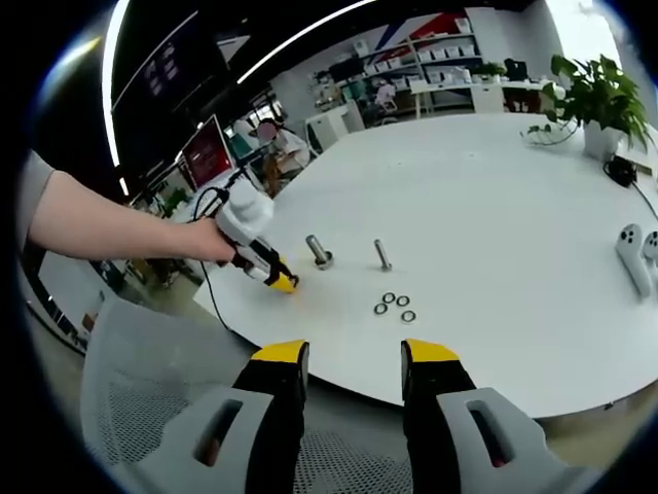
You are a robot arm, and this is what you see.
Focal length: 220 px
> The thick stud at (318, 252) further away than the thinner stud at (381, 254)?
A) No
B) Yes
B
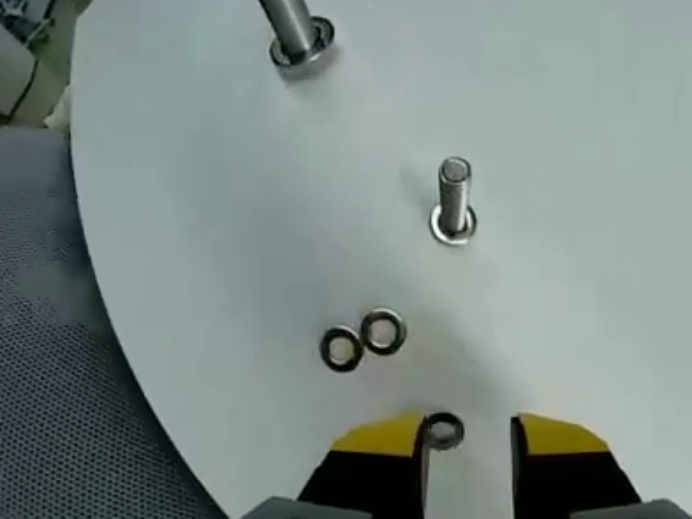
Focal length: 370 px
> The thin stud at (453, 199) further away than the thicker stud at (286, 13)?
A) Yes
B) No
B
